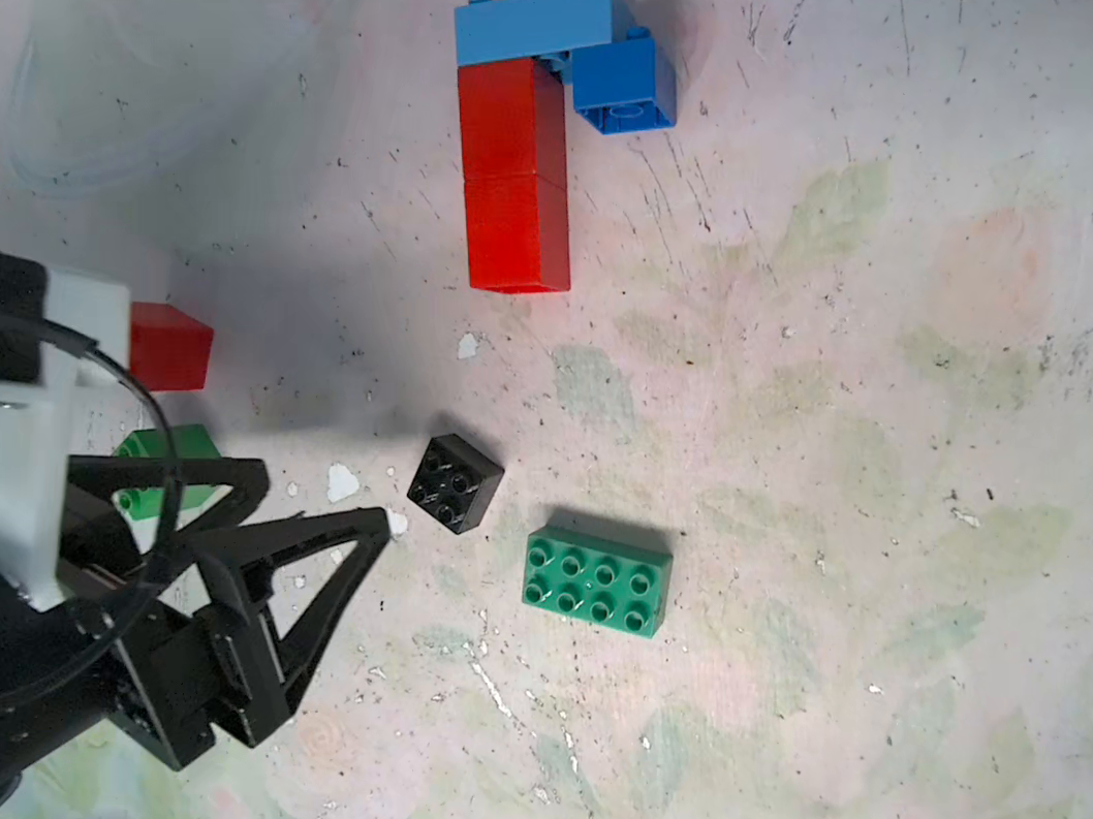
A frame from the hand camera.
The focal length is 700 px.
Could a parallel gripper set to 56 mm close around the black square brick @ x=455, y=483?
yes

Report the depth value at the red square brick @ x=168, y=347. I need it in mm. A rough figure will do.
351 mm

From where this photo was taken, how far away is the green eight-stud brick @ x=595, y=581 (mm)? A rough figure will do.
311 mm

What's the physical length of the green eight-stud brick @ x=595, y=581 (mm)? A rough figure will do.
64 mm

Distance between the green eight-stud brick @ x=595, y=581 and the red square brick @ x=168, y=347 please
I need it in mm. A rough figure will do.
246 mm

